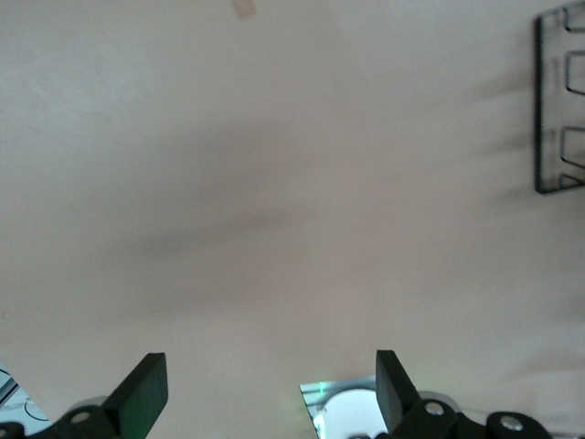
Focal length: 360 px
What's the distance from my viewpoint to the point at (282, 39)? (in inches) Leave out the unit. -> 17.0
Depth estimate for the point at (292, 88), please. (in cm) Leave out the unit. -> 45.5
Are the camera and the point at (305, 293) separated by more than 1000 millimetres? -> no
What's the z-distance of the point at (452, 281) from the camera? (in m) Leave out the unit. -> 0.572
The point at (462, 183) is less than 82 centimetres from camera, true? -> yes
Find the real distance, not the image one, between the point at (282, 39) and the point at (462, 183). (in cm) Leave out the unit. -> 30.9
